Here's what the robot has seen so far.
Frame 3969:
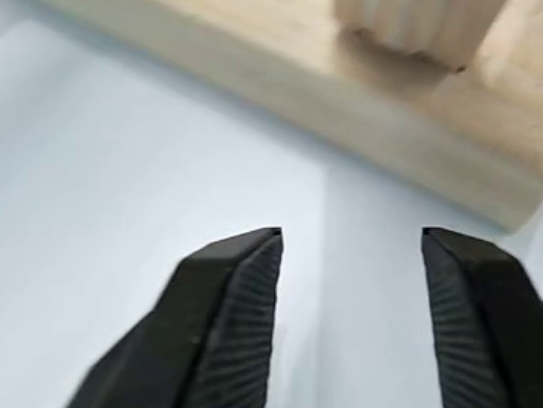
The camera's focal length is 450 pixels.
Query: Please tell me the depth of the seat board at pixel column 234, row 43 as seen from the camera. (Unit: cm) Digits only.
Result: 14.3
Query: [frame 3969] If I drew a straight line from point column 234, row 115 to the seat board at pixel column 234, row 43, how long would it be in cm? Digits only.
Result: 2.4
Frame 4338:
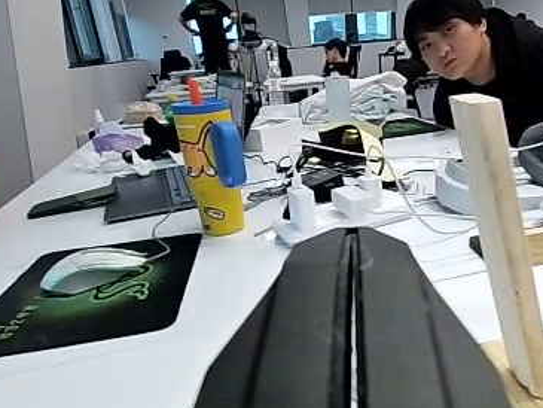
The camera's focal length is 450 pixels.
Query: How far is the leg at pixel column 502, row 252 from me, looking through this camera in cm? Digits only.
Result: 23.5
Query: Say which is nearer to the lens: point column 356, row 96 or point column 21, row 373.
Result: point column 21, row 373
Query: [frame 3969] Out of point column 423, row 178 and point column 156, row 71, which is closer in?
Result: point column 423, row 178
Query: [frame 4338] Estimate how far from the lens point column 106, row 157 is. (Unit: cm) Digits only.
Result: 131.0
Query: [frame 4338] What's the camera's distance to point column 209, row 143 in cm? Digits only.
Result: 70.0
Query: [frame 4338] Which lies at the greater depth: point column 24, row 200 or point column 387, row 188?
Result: point column 24, row 200
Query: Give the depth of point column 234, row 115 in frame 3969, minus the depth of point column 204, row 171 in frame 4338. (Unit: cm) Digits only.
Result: -56.1
